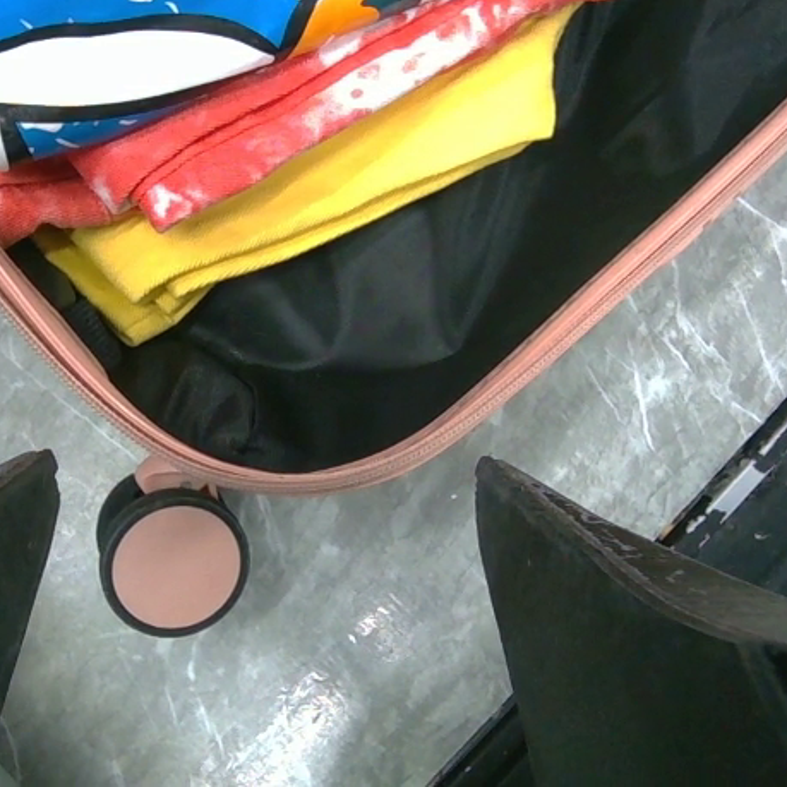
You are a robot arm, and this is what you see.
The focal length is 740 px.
To bring the yellow cloth seen at (479, 110) over to the wheel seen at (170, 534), does the robot need to move it down or up in the image?
Answer: down
I need the image direction: is the wheel up or down from the red cloth seen at (196, 156) in this shot?
Answer: down
Would the wheel need to be moved right to sit directly in line with the unmoving gripper? Answer yes or no.
Answer: yes
